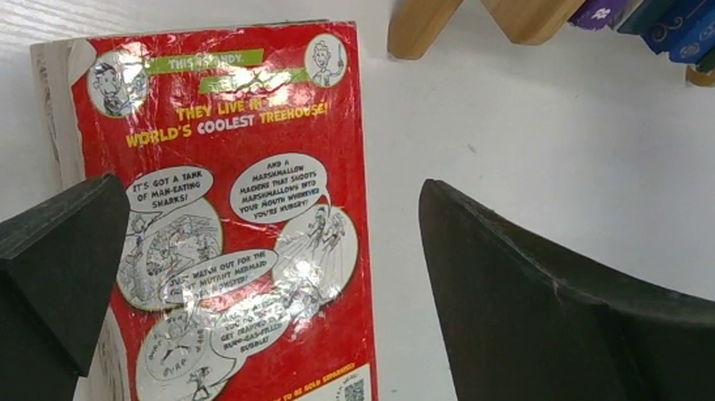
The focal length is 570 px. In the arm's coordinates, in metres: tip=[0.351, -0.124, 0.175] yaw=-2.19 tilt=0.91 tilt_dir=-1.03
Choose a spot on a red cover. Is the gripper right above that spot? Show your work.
Red cover: at (221, 109)
Going straight down, the gripper lands at: (193, 156)
Offset right in the image ≈ 0.012 m
Offset up in the image ≈ 0.017 m
Image right, in the arm's axes = (cos(yaw), sin(yaw)) = (cos(-2.19), sin(-2.19)) = (-0.580, -0.814)
Image up, in the arm's axes = (-sin(yaw), cos(yaw)) = (0.814, -0.580)
Move = offset right · image right + offset up · image up = 0.012 · (-0.580, -0.814) + 0.017 · (0.814, -0.580) = (0.007, -0.020) m
Goal = tip + move = (0.351, -0.124) + (0.007, -0.020) = (0.358, -0.144) m
Length of the move = √(0.007² + (-0.020)²) = 0.021 m
Lined up (within 0.02 m)? 0.021 ≥ 0.02, so no
